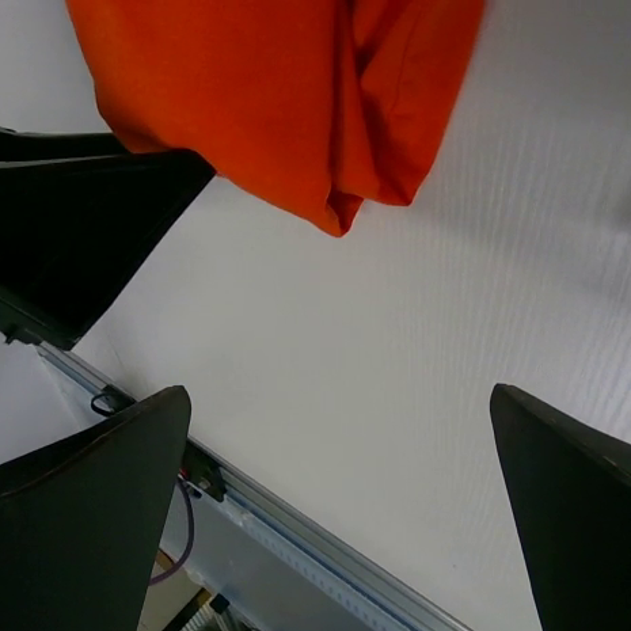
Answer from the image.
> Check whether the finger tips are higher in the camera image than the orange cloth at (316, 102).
no
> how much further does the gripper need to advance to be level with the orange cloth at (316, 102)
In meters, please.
0.091 meters
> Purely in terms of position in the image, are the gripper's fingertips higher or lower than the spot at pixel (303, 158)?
lower
